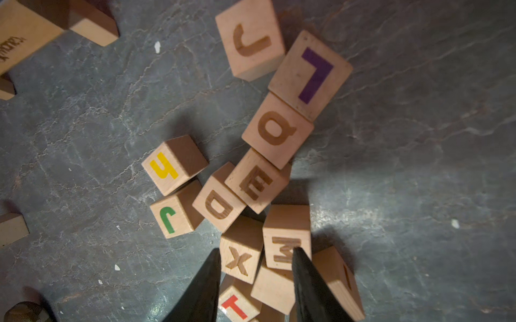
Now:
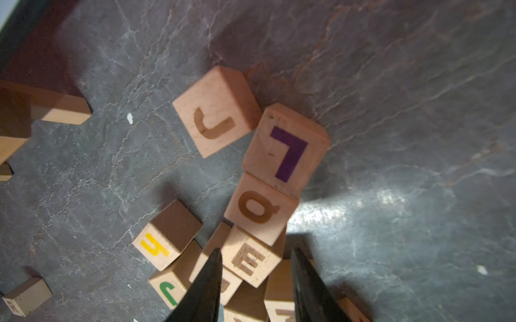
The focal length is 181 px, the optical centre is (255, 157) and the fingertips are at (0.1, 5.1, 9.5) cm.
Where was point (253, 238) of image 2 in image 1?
[265, 161]
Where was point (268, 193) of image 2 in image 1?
[288, 114]
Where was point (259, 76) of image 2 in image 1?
[291, 20]
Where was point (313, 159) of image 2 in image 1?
[336, 82]
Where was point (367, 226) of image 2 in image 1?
[364, 175]
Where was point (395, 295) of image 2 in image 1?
[378, 246]
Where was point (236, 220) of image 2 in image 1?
[252, 142]
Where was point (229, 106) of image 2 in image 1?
[269, 25]
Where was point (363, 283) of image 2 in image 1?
[351, 233]
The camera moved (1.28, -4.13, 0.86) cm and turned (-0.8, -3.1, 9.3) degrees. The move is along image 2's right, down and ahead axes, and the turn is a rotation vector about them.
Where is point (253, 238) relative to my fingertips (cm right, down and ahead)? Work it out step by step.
In image 1: (265, 161)
Lens distortion: small
Corrected for the turn = (265, 161) rotated by (0.8, 3.1, -9.3) degrees = (275, 156)
Parallax in y = 156 - 238 = -82 px
Pixels from centre = 156 - 157 = -1 px
Depth = (focal length × move down - pixels from centre × move ahead) / parallax = (181 × (-4.13) - (-1) × 0.86) / (-82) = (-747.53 - (-0.86)) / (-82) = -746.67 / (-82) = 9.1 cm
Right of the camera ≈ -0.1 cm
Down from the camera ≈ 3.8 cm
Offset = (right, down, depth) - fingertips = (-0.1, 3.8, 9.1) - (0.1, 5.1, 9.5) = (-0.2, -1.3, -0.4) cm
Would the fingertips close on that exact spot? maybe
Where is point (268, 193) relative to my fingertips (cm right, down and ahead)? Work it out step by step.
In image 1: (288, 114)
Lens distortion: small
Corrected for the turn = (288, 114) rotated by (0.8, 3.1, -9.3) degrees = (291, 105)
Parallax in y = 105 - 193 = -88 px
Pixels from centre = 105 - 157 = -52 px
Depth = (focal length × move down - pixels from centre × move ahead) / parallax = (181 × (-4.13) - (-52) × 0.86) / (-88) = (-747.53 - (-44.72)) / (-88) = -702.81 / (-88) = 8.0 cm
Right of the camera = (x - centre x) × depth / focal length = (268 - 255) × 8.0 / 181 = 0.6 cm
Down from the camera = (y - centre y) × depth / focal length = (193 - 157) × 8.0 / 181 = 1.6 cm
Offset = (right, down, depth) - fingertips = (0.6, 1.6, 8.0) - (0.1, 5.1, 9.5) = (0.5, -3.5, -1.5) cm
Would the fingertips close on that exact spot? no
